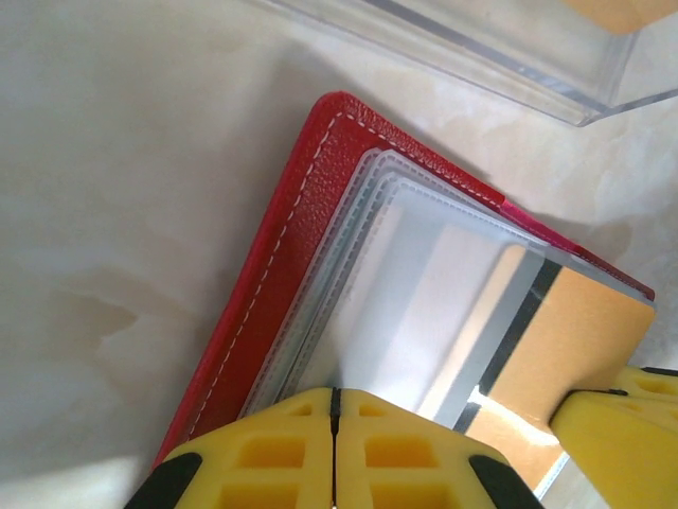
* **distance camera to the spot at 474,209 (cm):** 9.4
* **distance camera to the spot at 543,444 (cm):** 13.0
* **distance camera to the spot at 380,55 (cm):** 8.2
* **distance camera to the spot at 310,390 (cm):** 8.8
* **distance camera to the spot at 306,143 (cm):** 7.7
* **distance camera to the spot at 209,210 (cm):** 7.7
